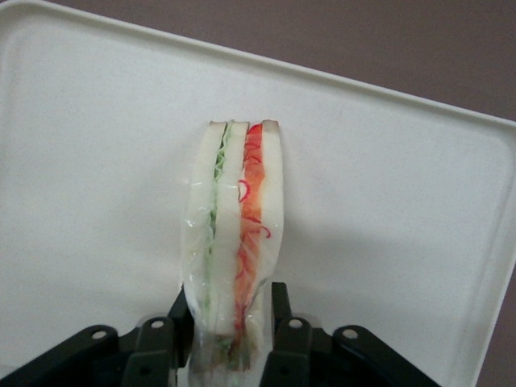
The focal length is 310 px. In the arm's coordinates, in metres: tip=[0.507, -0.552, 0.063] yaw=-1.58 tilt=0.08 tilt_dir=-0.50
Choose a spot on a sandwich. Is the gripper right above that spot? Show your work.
Sandwich: at (235, 242)
Spot straight below the gripper: (236, 297)
Offset right in the picture ≈ 0.001 m
Offset up in the picture ≈ 0.037 m
Picture right, in the arm's axes = (cos(yaw), sin(yaw)) = (cos(-1.58), sin(-1.58)) = (-0.009, -1.000)
Picture up, in the arm's axes = (-sin(yaw), cos(yaw)) = (1.000, -0.009)
Move = offset right × picture right + offset up × picture up = 0.001 × (-0.009, -1.000) + 0.037 × (1.000, -0.009) = (0.037, -0.001) m
New position = tip + move = (0.507, -0.552) + (0.037, -0.001) = (0.544, -0.553) m
Length of the move = √(0.037² + (-0.001)²) = 0.037 m
Lined up (within 0.02 m)? 0.037 ≥ 0.02, so no
